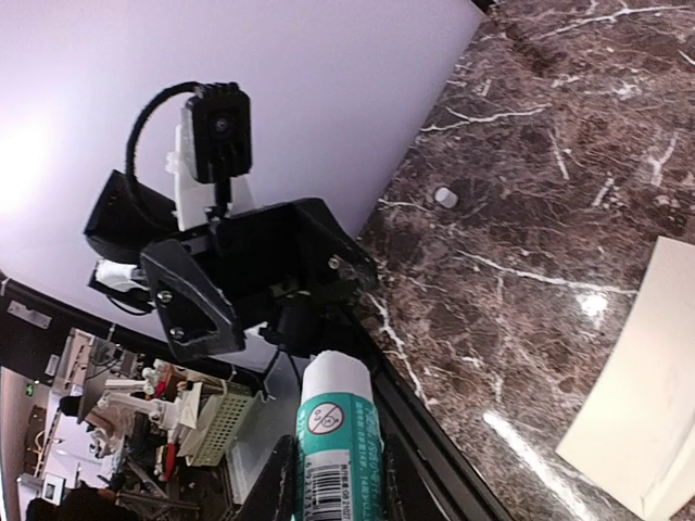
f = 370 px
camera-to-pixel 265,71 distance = 594 mm
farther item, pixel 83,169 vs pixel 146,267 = pixel 83,169
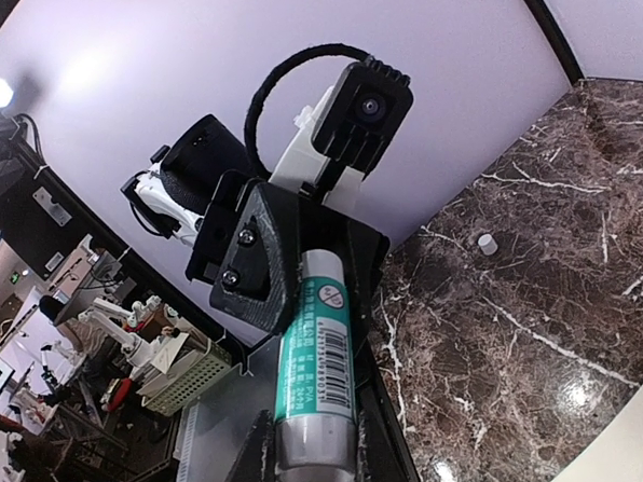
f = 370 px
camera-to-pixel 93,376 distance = 2726 mm
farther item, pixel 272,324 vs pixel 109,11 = pixel 109,11
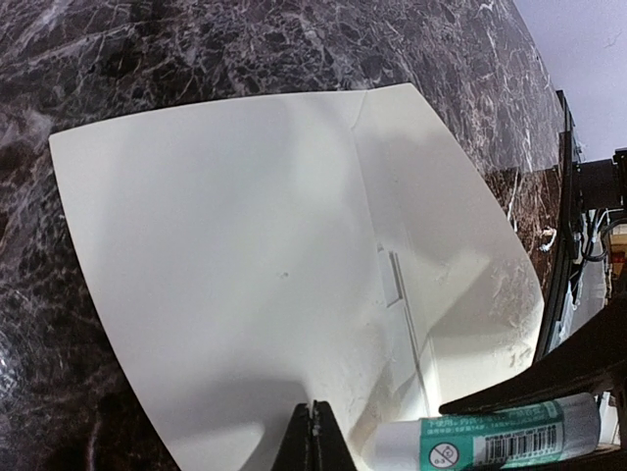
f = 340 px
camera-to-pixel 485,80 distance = 198 mm
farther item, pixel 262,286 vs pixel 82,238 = pixel 262,286
